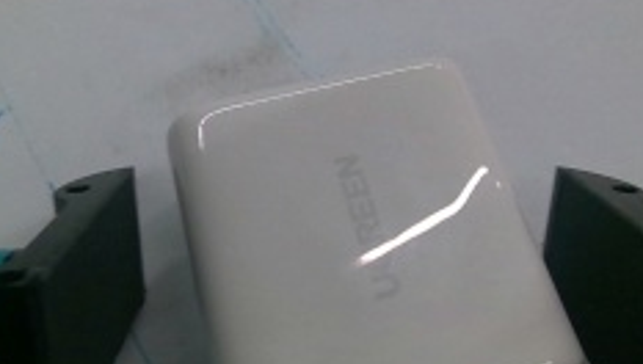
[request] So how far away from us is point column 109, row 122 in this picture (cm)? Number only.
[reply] 11.8
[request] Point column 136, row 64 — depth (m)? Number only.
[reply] 0.124
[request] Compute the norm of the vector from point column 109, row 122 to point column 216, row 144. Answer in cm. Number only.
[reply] 4.2
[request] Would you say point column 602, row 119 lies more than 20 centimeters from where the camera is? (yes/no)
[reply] no
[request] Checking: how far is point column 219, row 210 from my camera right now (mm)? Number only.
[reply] 82
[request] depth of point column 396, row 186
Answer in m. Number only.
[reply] 0.085
